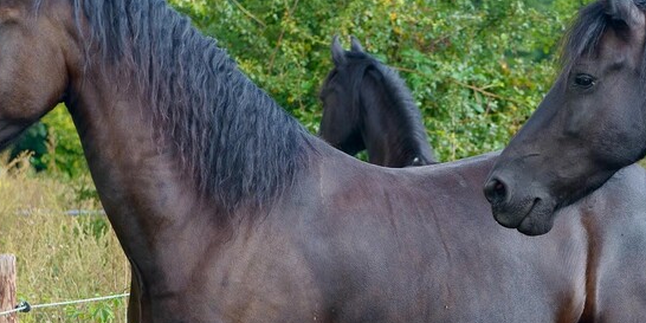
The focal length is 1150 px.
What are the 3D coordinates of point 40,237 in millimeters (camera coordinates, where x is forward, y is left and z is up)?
(7923, 1904, -512)

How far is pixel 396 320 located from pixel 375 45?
5396 mm

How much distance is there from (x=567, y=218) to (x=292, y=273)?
1.29m

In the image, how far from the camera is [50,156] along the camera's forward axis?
52.4 feet

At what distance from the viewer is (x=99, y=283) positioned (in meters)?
7.24

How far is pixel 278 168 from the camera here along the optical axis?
3.98 m

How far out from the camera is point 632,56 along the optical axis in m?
3.08

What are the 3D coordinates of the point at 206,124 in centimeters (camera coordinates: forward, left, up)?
(388, 39, 12)

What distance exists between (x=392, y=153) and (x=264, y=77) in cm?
258

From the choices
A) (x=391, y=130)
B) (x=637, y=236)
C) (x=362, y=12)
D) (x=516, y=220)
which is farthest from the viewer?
(x=362, y=12)

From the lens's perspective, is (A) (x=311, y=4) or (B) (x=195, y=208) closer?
(B) (x=195, y=208)

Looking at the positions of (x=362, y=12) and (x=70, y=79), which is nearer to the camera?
(x=70, y=79)

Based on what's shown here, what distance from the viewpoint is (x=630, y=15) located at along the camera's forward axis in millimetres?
3064

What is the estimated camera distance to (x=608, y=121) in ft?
10.1

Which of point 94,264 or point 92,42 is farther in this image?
point 94,264

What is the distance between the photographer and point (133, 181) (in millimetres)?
3819

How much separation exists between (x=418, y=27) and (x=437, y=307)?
5584 millimetres

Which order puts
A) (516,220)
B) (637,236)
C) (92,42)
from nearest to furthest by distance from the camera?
(516,220)
(92,42)
(637,236)

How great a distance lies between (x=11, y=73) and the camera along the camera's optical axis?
369 centimetres

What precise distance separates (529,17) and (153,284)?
730cm

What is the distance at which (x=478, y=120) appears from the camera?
897cm

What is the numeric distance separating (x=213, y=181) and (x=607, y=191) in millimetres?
1776

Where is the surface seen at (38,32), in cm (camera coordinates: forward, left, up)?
(373, 90, 41)
